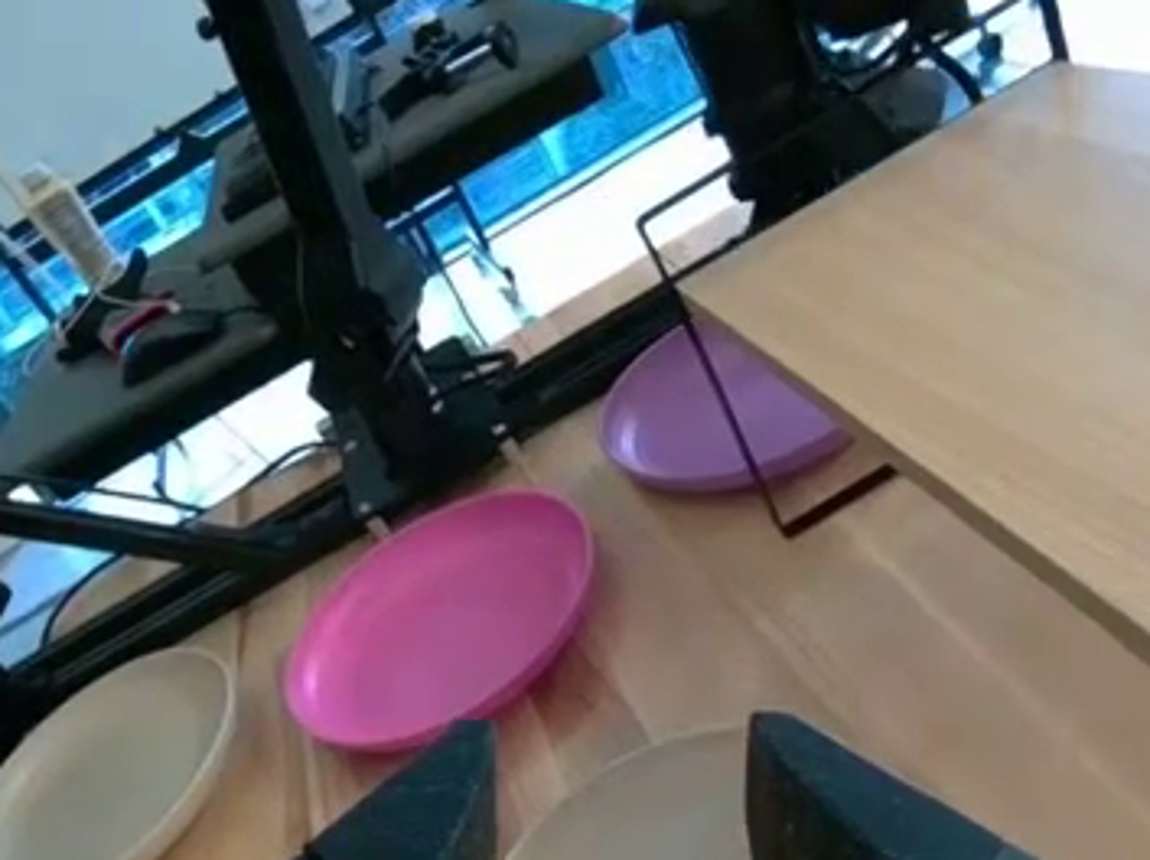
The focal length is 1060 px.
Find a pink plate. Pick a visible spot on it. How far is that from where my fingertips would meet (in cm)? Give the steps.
Where the fingertips would meet: pixel (629, 760), depth ≈ 10.9 cm
Pink plate: pixel (451, 614), depth ≈ 62.4 cm
Forward = object depth - fingertip depth = 62.4 - 10.9 = 51.5 cm
Right of the fingertips ≈ -5.5 cm
Down from the fingertips ≈ 0.2 cm
Total distance = √(forward² + right² + down²) = √(51.5² + (-5.5)² + 0.2²) = 51.8 cm
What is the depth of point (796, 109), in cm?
53.3
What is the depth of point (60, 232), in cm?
137.6
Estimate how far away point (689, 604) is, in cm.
54.2
